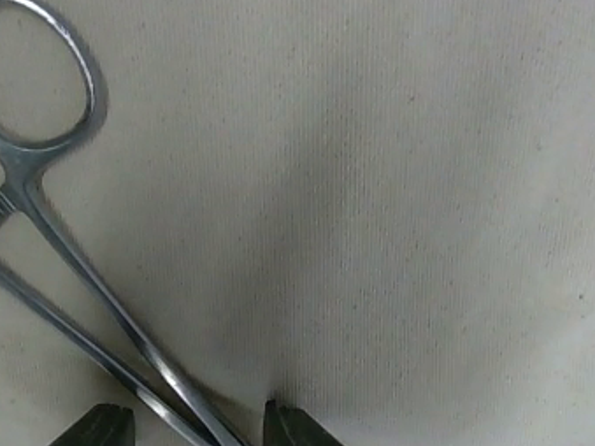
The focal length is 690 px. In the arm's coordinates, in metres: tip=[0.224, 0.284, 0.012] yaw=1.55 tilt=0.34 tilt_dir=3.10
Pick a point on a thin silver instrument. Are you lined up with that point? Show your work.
Thin silver instrument: at (211, 432)
Spot straight below the gripper: (184, 408)
Offset right in the picture: about 0.005 m
Offset up in the picture: about -0.007 m
Picture right, in the arm's axes = (cos(yaw), sin(yaw)) = (cos(1.55), sin(1.55)) = (0.021, 1.000)
Picture up, in the arm's axes = (-sin(yaw), cos(yaw)) = (-1.000, 0.021)
Move = offset right * picture right + offset up * picture up = 0.005 * (0.021, 1.000) + (-0.007) * (-1.000, 0.021) = (0.007, 0.005) m
Goal = tip + move = (0.224, 0.284) + (0.007, 0.005) = (0.231, 0.289) m
Distance to move = sqrt(0.007^2 + 0.005^2) = 0.009 m
Lined up (within 0.02 m)? 0.009 < 0.02, so yes
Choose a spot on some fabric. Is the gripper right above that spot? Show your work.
Fabric: at (422, 169)
Spot straight below the gripper: (184, 408)
Offset right in the picture: about 0.043 m
Offset up in the picture: about 0.053 m
Picture right, in the arm's axes = (cos(yaw), sin(yaw)) = (cos(1.55), sin(1.55)) = (0.021, 1.000)
Picture up, in the arm's axes = (-sin(yaw), cos(yaw)) = (-1.000, 0.021)
Move = offset right * picture right + offset up * picture up = 0.043 * (0.021, 1.000) + 0.053 * (-1.000, 0.021) = (-0.052, 0.044) m
Goal = tip + move = (0.224, 0.284) + (-0.052, 0.044) = (0.172, 0.328) m
Distance to move = sqrt((-0.052)^2 + 0.044^2) = 0.068 m
Lined up (within 0.02 m)? 0.068 >= 0.02, so no
